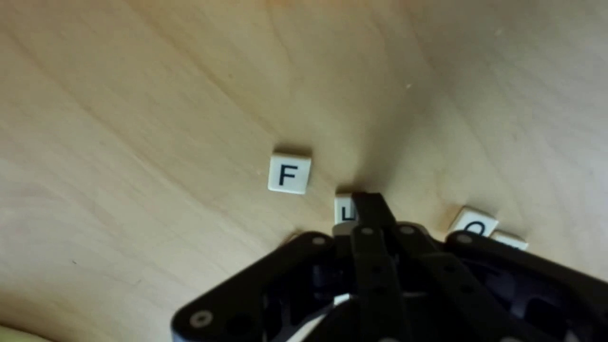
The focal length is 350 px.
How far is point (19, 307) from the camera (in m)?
0.214
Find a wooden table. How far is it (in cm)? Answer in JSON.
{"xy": [142, 94], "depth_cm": 15.4}
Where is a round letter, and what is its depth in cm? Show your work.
Pixel: (474, 223)
Edges: (454, 219), (498, 223)
Span in pixels = sqrt((498 - 454)^2 + (223 - 219)^2) = 44 px
True span: about 2.2 cm
Depth = focal length * true span / span in pixels = 350 * 2.2 / 44 = 17.5 cm
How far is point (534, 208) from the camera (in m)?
0.177
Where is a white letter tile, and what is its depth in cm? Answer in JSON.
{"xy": [345, 209], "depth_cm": 17.4}
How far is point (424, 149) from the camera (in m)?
0.163
